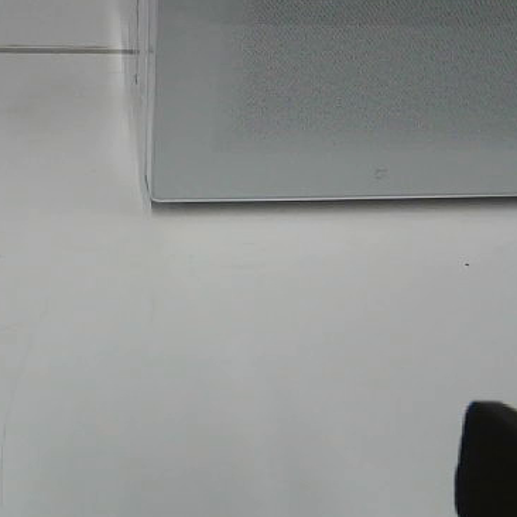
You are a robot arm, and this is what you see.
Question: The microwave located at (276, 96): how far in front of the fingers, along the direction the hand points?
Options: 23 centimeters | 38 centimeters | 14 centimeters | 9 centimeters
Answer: 38 centimeters

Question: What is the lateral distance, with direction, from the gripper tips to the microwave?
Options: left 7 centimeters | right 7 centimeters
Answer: right 7 centimeters

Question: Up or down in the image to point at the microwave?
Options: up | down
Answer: up

